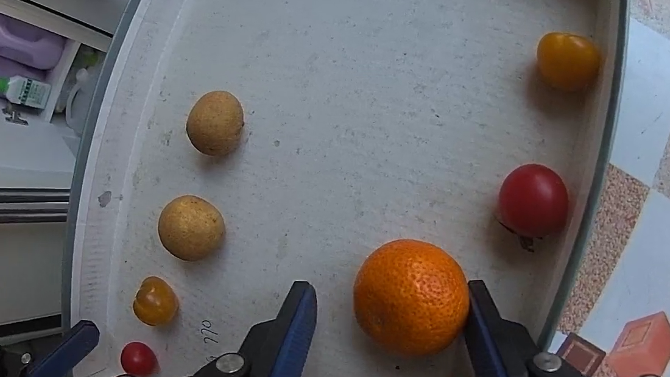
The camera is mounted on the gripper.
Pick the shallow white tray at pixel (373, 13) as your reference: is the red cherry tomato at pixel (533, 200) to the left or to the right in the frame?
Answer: right
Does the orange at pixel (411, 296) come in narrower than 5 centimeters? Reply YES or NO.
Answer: YES
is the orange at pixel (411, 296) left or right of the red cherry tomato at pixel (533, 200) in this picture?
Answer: left
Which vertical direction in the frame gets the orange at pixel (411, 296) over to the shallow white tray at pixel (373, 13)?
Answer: up
